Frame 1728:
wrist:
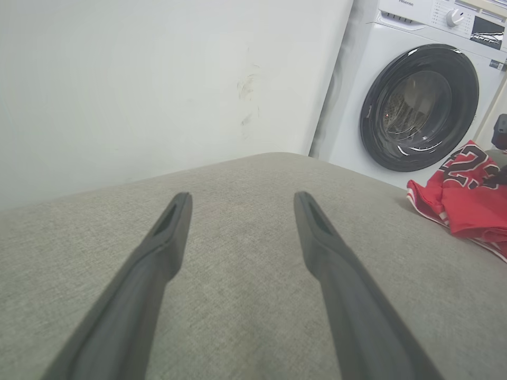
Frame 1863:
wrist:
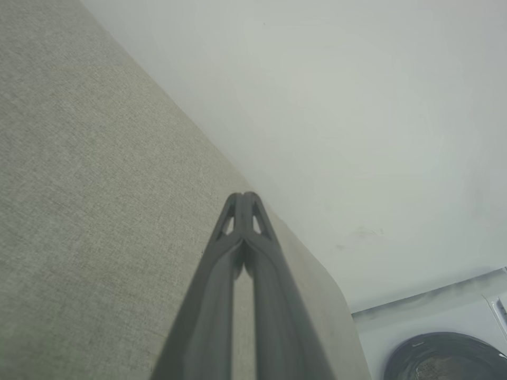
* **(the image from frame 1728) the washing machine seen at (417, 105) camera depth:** 36 inches
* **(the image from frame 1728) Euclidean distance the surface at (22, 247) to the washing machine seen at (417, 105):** 43 inches
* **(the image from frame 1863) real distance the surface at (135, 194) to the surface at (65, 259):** 3 inches
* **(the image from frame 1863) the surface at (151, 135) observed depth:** 11 inches
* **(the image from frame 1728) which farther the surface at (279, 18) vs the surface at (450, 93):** The surface at (450, 93)
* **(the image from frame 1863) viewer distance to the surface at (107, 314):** 6 inches
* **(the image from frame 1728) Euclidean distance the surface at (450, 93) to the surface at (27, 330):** 46 inches
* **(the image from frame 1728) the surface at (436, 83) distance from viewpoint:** 34 inches
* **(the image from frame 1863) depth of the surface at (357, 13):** 19 inches
